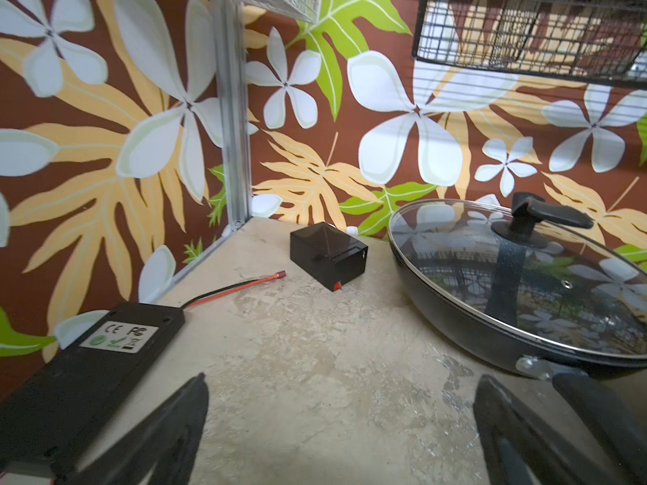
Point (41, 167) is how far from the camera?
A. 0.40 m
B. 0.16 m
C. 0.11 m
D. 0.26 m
D
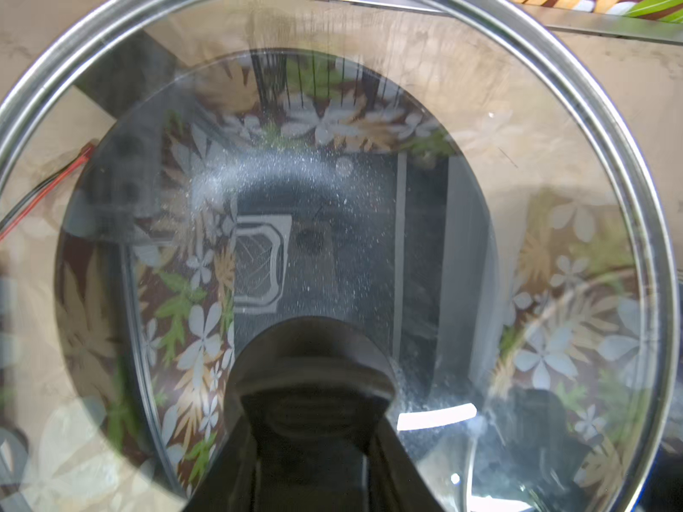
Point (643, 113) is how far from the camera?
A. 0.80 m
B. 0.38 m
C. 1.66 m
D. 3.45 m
B
